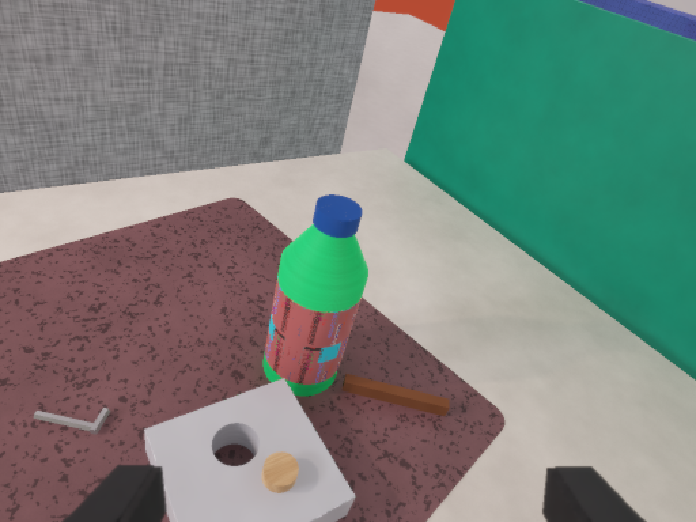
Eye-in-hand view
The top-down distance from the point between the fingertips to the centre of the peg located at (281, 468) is 3.7 inches.
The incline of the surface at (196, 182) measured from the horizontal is 0°.
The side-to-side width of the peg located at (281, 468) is 0.8 inches.
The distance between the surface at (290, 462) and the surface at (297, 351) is 3.0 inches.
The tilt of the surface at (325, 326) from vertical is 0°.
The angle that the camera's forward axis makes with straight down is 53°.
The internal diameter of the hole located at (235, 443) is 1.2 inches.
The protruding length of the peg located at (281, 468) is 0.3 inches.
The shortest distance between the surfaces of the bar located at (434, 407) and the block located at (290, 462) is 1.9 inches.
